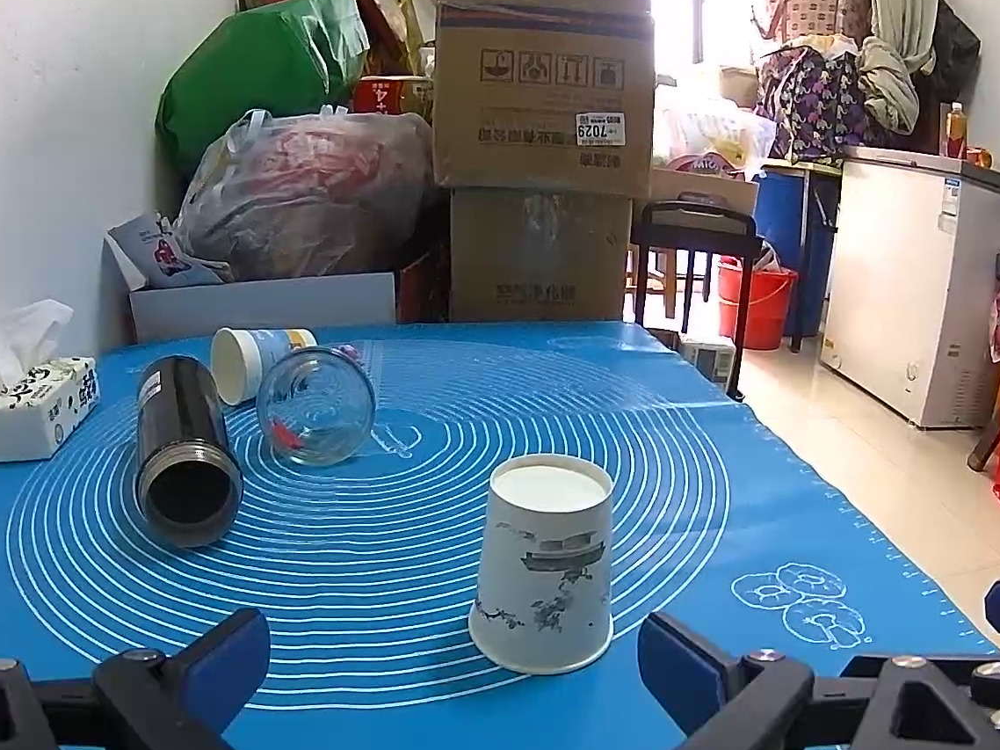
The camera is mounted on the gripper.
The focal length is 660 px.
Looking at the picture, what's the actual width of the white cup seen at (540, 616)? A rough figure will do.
2 inches

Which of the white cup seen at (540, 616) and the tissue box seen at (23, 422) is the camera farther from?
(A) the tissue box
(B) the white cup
A

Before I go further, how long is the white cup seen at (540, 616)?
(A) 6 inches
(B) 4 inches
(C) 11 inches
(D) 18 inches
B

